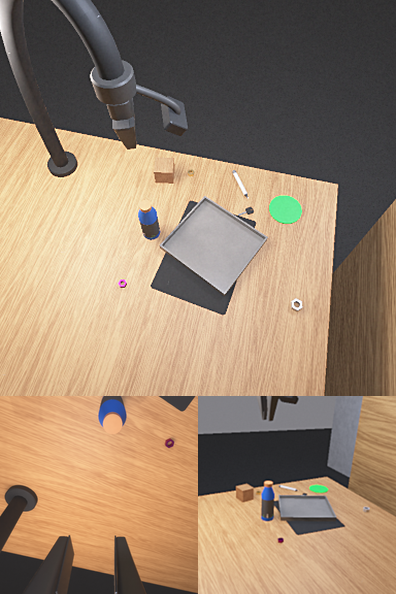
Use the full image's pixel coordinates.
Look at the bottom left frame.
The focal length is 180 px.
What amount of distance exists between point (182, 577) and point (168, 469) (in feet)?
1.971

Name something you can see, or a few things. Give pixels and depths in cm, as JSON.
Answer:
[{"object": "bottle", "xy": [112, 414], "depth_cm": 26.6}, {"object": "nut", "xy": [170, 445], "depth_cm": 43.6}]

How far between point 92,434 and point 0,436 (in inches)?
8.83

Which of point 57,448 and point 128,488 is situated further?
point 128,488

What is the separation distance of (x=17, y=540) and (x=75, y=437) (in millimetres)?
475

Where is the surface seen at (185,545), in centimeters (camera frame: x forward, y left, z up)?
(67.4, -33.5, -19.3)

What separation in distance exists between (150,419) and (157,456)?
96mm

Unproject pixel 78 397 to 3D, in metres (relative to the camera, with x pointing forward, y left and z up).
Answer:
(0.391, 0.044, 0.211)

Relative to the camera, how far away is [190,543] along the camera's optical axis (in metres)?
0.666

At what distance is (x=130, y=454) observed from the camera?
1.520ft

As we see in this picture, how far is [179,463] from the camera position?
47.0 centimetres

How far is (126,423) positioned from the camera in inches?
16.46

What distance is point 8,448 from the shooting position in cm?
47.4

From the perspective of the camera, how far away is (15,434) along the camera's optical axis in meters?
0.451

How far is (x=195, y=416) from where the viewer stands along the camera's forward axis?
0.397 metres

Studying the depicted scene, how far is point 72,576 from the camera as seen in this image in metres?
2.187
